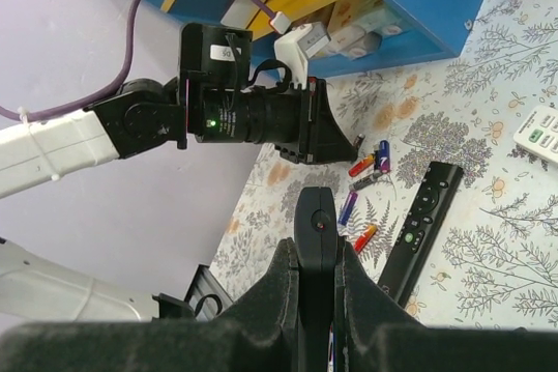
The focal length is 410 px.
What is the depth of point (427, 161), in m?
0.428
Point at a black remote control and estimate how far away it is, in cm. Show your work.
Pixel: (426, 216)
Opposite edges: (403, 225), (435, 238)
Size in the image = sqrt((435 - 403)^2 + (238 - 225)^2) = 35 px
Actual size: about 3.4 cm
Depth = focal length * actual size / size in the image = 410 * 3.4 / 35 = 39.8 cm
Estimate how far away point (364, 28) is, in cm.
54.7
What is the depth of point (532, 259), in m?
0.297
